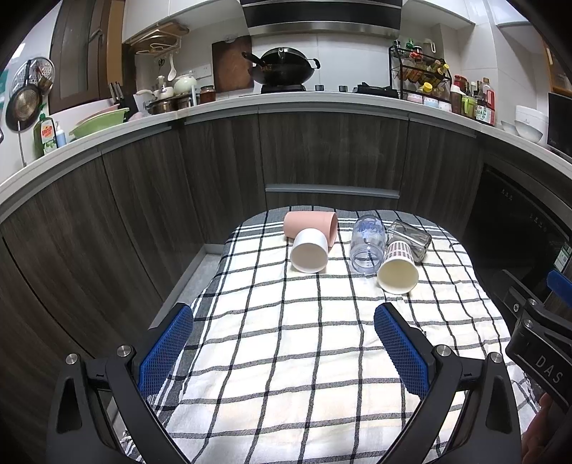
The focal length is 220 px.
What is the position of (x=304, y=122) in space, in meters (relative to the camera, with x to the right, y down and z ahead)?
(0.078, -0.460, 0.752)

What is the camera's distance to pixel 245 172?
0.915m

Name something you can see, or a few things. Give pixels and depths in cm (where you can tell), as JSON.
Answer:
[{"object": "wok", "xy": [282, 69], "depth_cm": 75.8}, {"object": "white cup", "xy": [309, 250], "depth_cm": 38.2}, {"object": "spice rack", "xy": [420, 76]}, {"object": "checked cloth", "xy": [286, 339], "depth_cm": 29.6}, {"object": "counter", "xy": [321, 101], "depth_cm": 68.6}, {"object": "clear plastic cup", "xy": [368, 244]}]

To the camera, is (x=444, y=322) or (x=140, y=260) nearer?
(x=444, y=322)

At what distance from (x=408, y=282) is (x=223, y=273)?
34.4cm

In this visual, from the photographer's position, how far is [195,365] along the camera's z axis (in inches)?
9.97

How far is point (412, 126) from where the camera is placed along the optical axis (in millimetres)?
664

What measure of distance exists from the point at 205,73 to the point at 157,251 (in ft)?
3.935

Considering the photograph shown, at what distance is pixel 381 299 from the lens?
342 mm

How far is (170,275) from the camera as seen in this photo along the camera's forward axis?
900 mm

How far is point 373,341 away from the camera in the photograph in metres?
0.278

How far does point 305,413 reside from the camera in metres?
0.201

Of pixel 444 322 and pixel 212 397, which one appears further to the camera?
pixel 444 322

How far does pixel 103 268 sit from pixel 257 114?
2.579 ft

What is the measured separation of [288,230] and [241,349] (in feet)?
0.892

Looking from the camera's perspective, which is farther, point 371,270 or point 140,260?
point 140,260

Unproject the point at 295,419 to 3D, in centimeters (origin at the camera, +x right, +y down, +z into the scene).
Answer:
(1.3, 20.7, 19.6)

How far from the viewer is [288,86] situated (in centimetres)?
83.9
